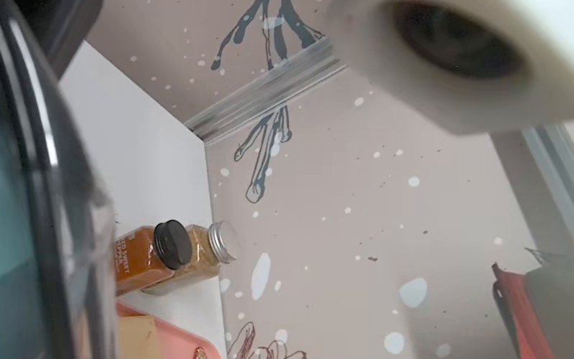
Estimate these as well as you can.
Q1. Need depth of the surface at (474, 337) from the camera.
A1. 59.1 cm

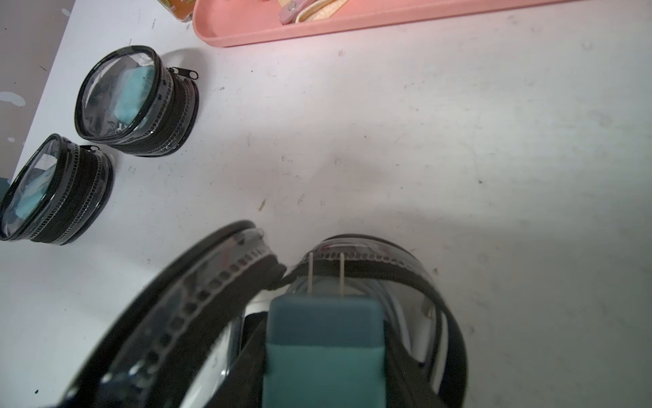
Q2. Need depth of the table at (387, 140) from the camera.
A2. 12.7 cm

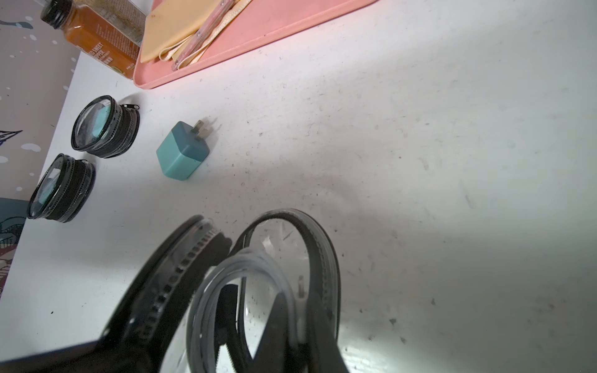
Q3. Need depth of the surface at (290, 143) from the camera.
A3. 18.8 cm

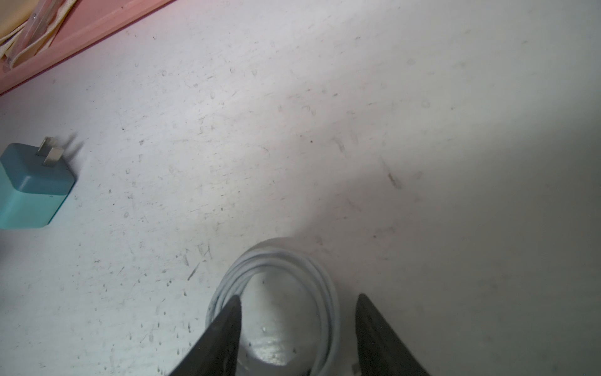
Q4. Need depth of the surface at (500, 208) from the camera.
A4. 8.9 cm

